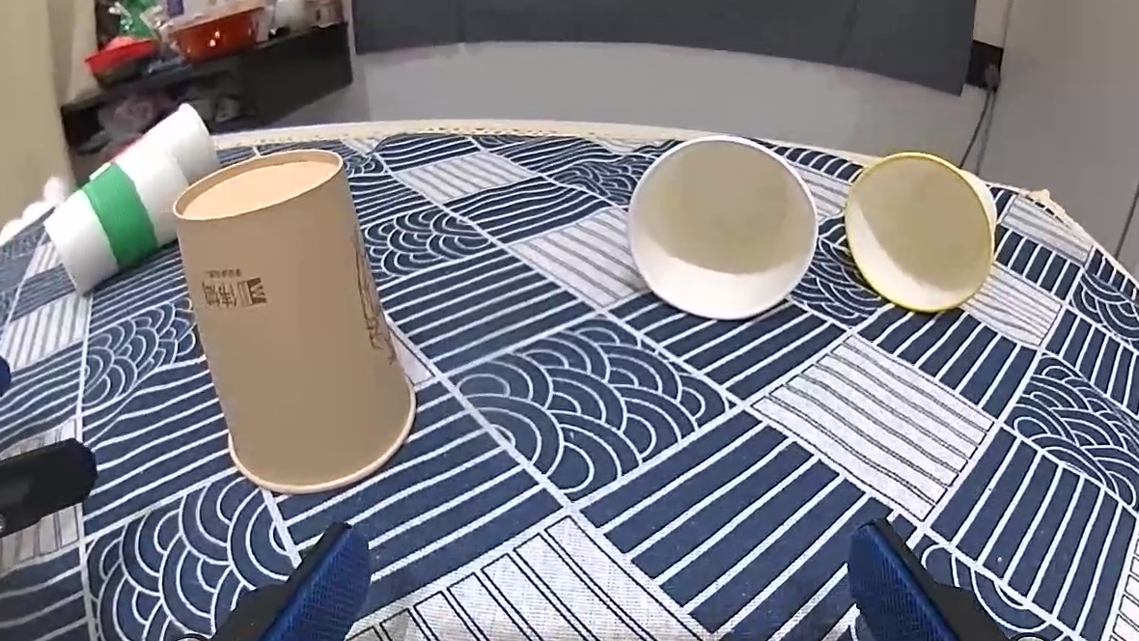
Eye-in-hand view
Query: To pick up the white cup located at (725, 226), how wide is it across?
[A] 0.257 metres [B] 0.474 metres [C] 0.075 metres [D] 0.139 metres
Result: [C]
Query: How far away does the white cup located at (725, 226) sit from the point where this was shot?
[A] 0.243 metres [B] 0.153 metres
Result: [A]
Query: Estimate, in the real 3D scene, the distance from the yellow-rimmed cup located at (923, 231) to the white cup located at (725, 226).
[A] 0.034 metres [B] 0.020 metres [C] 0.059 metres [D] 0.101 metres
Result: [D]
